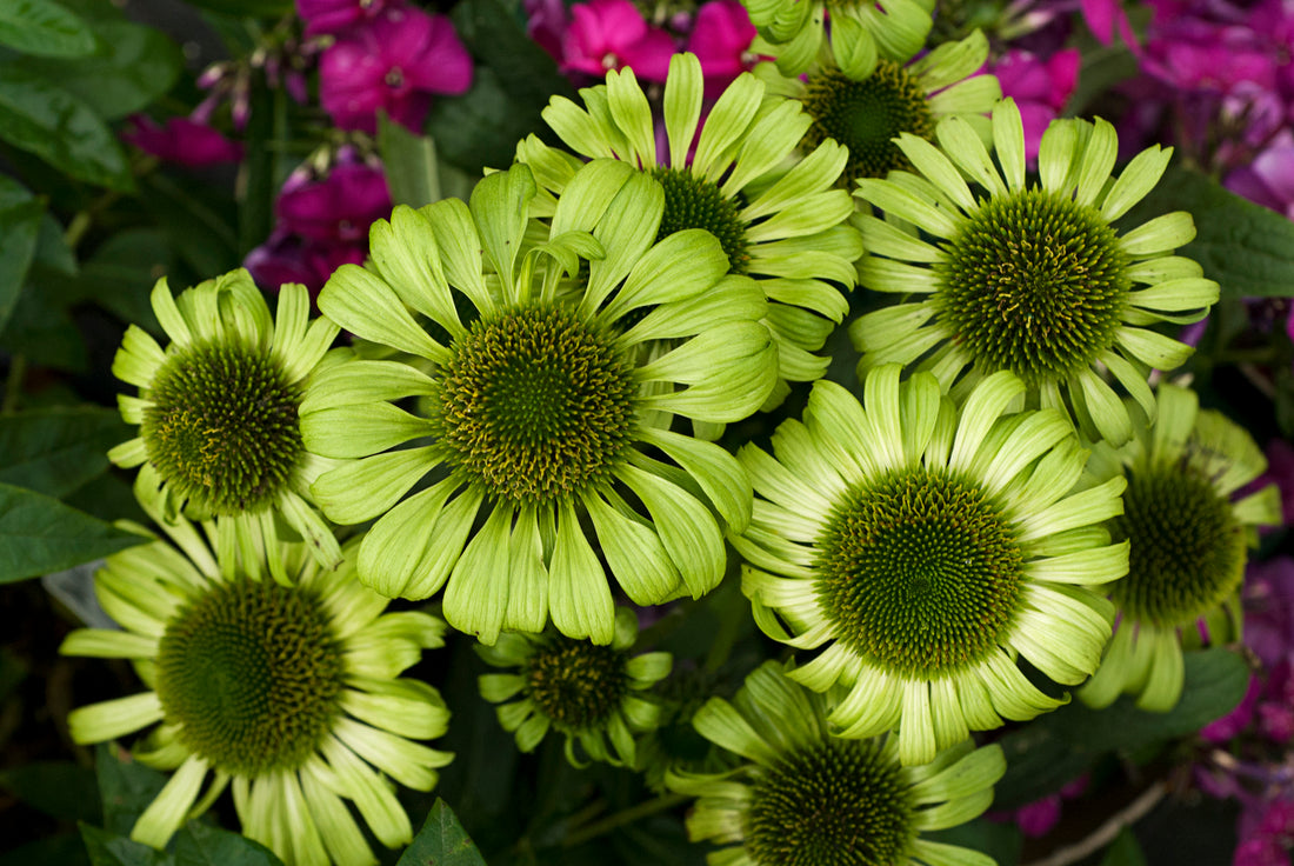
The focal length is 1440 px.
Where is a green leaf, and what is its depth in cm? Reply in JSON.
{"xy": [1113, 727], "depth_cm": 29.4}
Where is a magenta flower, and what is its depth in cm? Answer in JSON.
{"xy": [182, 141], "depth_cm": 34.7}
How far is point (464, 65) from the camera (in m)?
0.305
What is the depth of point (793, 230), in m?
0.239
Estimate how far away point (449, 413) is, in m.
0.237
